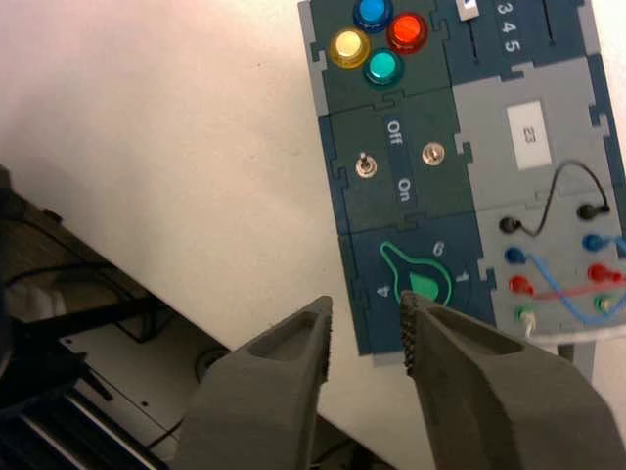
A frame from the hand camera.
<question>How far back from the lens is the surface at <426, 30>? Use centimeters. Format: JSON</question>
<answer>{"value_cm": 32.0}</answer>
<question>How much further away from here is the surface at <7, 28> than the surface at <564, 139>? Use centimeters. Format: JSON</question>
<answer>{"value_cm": 23.4}</answer>
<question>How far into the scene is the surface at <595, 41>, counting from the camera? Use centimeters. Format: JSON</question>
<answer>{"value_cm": 29.1}</answer>
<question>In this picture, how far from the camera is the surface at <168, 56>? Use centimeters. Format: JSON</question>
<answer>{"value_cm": 47.7}</answer>
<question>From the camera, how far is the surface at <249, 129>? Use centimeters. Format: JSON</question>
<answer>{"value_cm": 45.3}</answer>
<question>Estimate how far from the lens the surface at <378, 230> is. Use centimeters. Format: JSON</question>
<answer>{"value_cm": 33.2}</answer>
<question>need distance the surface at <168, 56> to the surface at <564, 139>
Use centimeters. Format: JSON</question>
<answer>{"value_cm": 41.5}</answer>
